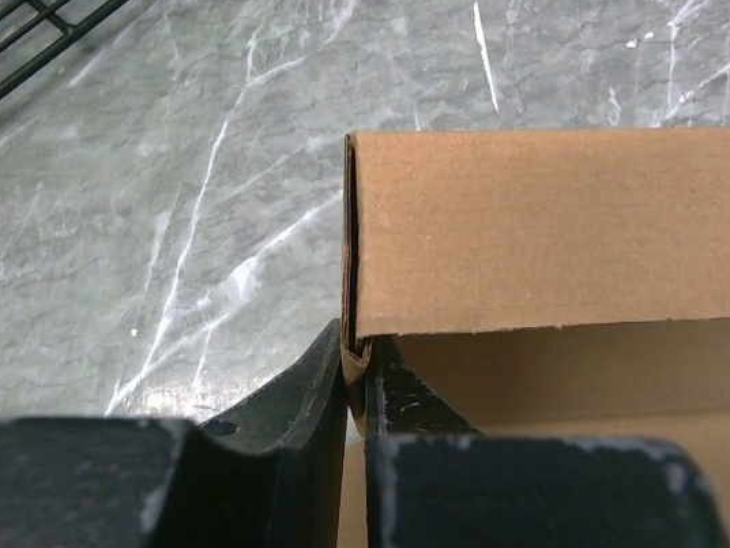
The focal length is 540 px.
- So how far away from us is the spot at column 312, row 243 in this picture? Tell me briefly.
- Looks like 21.9 cm.
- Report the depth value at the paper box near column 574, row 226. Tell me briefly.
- Close to 9.7 cm.
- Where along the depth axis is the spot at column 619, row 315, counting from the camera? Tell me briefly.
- Roughly 8.9 cm from the viewpoint.
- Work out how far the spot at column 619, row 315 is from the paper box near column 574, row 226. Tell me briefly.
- 1.8 cm
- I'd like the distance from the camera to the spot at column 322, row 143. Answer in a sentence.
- It's roughly 23.3 cm from the lens.
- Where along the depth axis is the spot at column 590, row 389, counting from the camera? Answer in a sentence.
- The camera is 17.7 cm from the spot at column 590, row 389.
